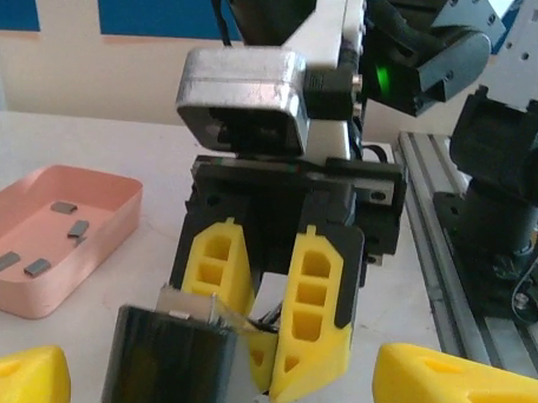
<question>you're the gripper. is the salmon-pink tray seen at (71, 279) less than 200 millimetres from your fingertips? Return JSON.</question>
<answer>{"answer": false}</answer>
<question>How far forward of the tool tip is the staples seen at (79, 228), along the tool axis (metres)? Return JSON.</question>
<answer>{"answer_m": 0.339}</answer>
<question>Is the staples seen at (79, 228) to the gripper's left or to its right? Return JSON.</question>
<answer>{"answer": "left"}</answer>
